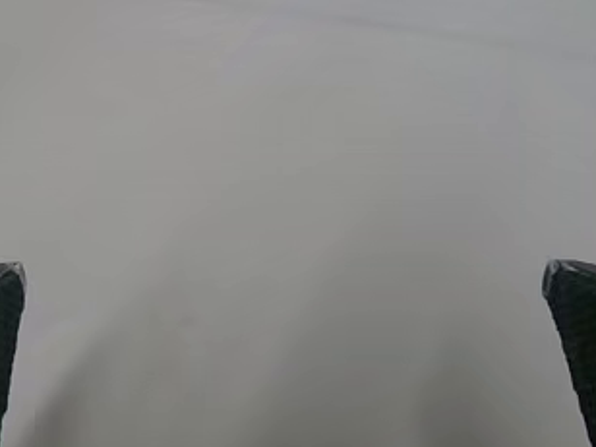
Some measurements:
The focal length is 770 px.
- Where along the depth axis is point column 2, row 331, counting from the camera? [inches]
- 3.6 in.
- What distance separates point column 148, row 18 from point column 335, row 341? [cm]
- 13.6 cm.
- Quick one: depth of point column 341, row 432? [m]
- 0.146 m.
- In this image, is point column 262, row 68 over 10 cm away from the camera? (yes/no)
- Yes.
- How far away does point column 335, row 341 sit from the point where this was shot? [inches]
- 6.3 in.
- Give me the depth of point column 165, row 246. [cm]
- 17.6 cm.
